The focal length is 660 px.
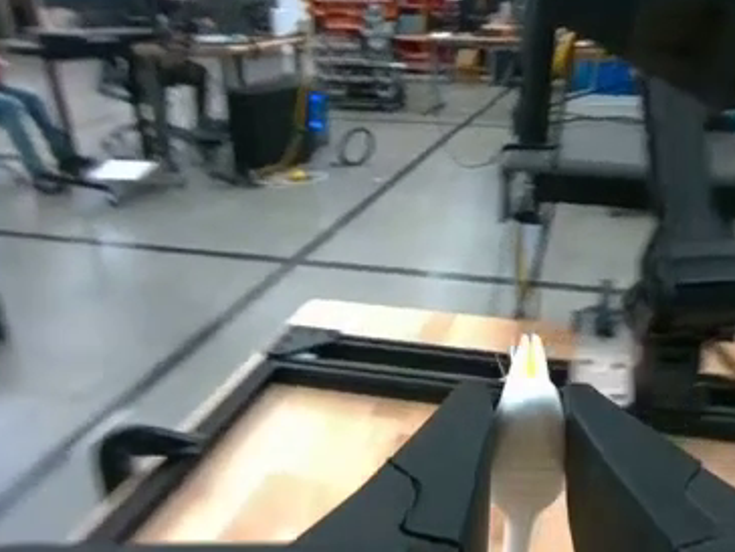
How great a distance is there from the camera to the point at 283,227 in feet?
11.711

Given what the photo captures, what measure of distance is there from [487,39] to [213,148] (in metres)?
2.250

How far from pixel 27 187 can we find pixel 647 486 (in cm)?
492.1

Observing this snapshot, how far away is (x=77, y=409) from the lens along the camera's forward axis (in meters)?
2.184

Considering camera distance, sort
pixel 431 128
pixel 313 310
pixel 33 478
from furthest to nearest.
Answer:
pixel 431 128 > pixel 33 478 > pixel 313 310

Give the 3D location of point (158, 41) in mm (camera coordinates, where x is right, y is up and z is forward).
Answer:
(-1152, 1313, 3906)

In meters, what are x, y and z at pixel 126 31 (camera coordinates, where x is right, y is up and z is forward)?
(-1.302, 1.338, 3.841)

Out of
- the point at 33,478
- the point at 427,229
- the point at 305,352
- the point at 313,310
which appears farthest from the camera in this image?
the point at 427,229

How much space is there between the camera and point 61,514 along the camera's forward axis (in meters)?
1.745

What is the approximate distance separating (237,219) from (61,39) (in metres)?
1.314

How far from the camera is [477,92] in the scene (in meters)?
5.556

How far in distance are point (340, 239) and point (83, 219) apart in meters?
1.490

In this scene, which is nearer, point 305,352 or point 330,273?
point 305,352

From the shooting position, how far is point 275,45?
4625 millimetres

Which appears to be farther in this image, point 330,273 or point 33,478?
point 330,273

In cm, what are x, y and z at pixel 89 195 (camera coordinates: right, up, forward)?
(-165.0, 48.4, 423.5)

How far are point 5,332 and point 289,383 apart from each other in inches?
94.21

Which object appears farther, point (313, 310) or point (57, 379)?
point (57, 379)

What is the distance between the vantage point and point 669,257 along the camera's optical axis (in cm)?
46.8

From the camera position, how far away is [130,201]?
162.46 inches

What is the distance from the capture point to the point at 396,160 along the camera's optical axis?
4.678 meters

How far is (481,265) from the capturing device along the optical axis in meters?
2.977

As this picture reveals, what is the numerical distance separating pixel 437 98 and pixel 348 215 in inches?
92.99
